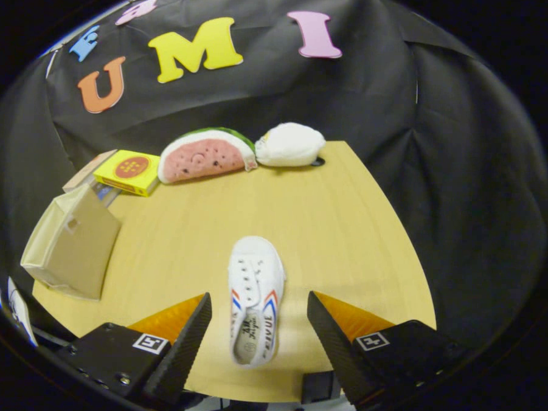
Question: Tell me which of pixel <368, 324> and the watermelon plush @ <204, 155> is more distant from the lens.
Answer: The watermelon plush @ <204, 155>

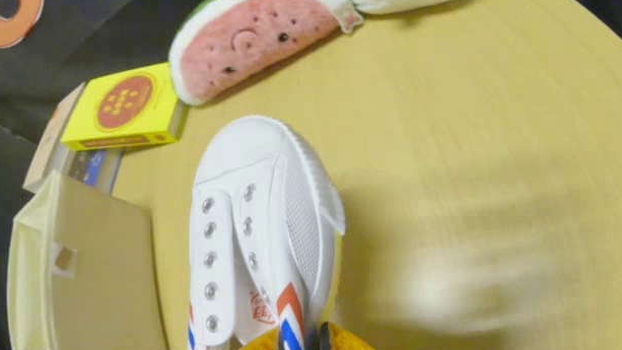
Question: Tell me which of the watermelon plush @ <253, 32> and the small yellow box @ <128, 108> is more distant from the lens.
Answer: The small yellow box

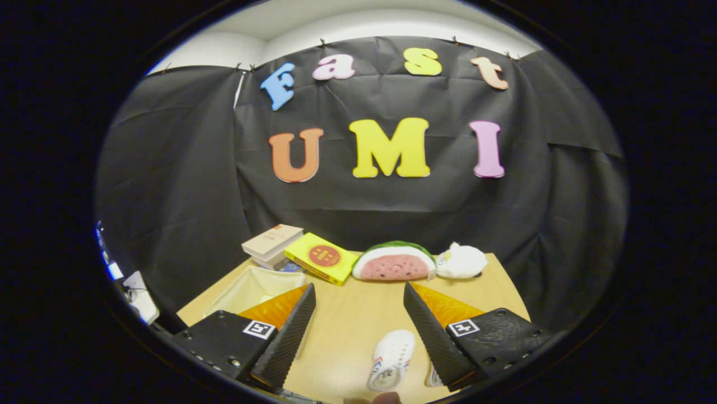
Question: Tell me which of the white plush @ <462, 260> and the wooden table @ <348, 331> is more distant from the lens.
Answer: The white plush

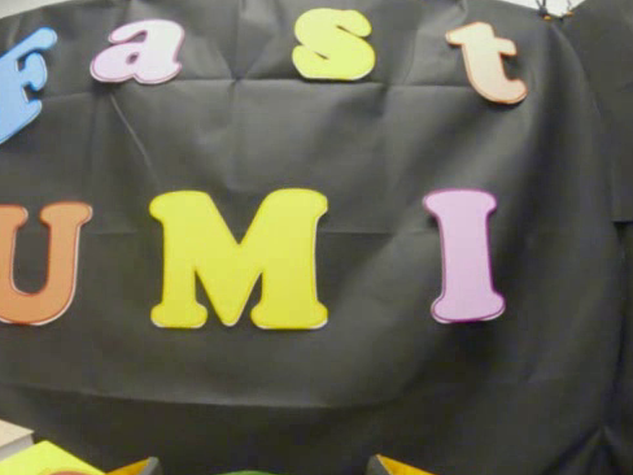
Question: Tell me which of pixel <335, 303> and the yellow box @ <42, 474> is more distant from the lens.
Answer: Pixel <335, 303>

